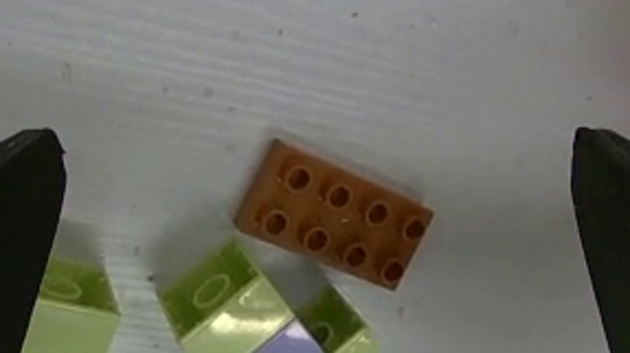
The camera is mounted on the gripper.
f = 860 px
Question: Looking at the orange brick at x=310, y=207, how wide is it (m)? No need to be exact. Just the number.
Answer: 0.03

Question: Determine whether the small pale yellow-green plastic brick at x=77, y=310 or the orange brick at x=310, y=207 is closer to the camera.
Answer: small pale yellow-green plastic brick

